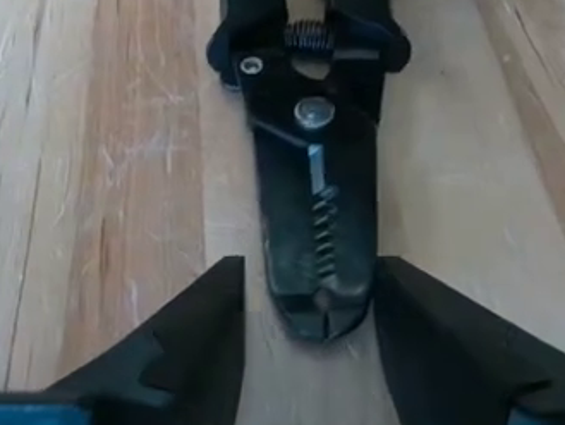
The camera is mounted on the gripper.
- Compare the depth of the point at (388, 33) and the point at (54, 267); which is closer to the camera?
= point at (54, 267)
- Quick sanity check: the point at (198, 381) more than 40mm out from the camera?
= Yes
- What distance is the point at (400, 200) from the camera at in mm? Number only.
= 127
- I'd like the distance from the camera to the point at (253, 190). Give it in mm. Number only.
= 127
